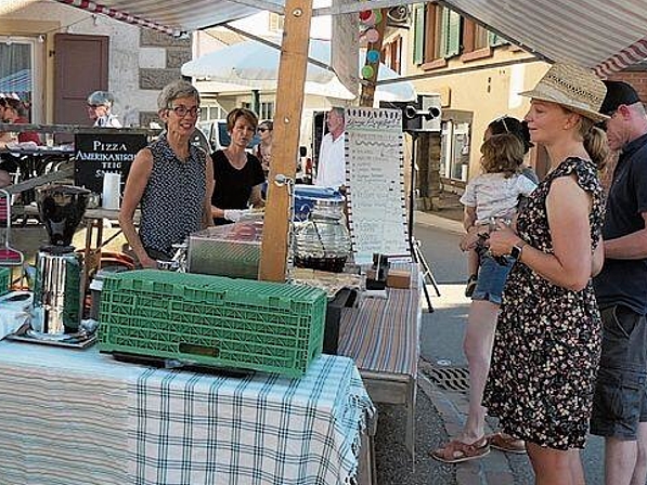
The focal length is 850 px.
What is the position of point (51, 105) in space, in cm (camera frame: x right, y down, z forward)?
(-324, -163, 1020)

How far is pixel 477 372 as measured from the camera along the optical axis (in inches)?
163

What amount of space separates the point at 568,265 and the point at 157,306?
1265mm

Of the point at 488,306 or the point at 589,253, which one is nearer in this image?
the point at 589,253

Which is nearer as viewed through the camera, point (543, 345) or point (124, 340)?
point (124, 340)

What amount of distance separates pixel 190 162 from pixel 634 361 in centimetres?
221

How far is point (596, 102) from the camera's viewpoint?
8.98 feet

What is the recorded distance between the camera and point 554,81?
8.89 ft

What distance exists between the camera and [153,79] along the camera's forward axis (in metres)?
9.67

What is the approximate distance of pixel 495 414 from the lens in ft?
9.41

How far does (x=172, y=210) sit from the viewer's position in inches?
161

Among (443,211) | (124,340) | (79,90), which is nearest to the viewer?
(124,340)

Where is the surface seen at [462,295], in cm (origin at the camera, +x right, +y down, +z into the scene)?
(148, 56, 913)

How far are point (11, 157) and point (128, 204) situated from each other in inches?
228

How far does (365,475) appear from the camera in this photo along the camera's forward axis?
2456mm

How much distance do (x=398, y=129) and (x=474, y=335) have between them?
1.08 meters

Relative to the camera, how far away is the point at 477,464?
13.8ft

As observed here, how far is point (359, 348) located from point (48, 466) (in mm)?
987

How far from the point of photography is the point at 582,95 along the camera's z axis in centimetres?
270

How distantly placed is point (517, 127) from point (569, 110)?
1.66 m

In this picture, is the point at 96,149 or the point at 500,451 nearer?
the point at 500,451

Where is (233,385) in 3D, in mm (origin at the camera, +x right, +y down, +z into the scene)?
(-208, 331, 1975)

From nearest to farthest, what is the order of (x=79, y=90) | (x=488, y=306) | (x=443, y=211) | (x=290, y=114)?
(x=290, y=114), (x=488, y=306), (x=79, y=90), (x=443, y=211)
